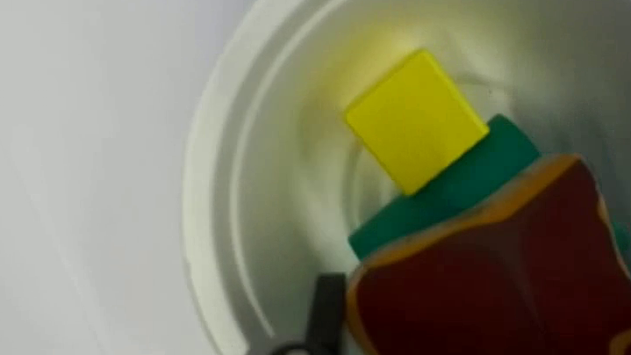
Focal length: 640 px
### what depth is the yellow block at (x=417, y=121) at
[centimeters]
18.9

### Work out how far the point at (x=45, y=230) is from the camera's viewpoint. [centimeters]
23.4

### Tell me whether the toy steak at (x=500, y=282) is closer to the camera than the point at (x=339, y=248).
yes

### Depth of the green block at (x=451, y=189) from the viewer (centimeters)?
19.1

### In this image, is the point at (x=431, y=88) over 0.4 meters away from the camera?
no

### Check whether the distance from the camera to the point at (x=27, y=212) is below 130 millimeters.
no

